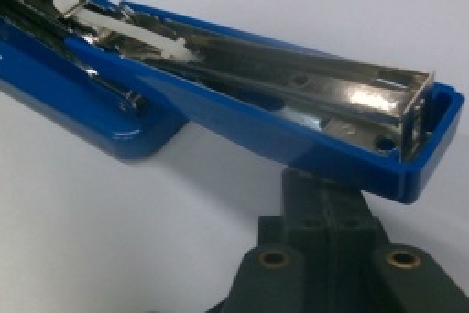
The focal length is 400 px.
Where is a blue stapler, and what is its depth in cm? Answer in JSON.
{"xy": [125, 68], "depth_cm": 11.5}
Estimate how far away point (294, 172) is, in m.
0.098
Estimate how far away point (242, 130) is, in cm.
10.0
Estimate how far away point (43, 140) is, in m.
0.141
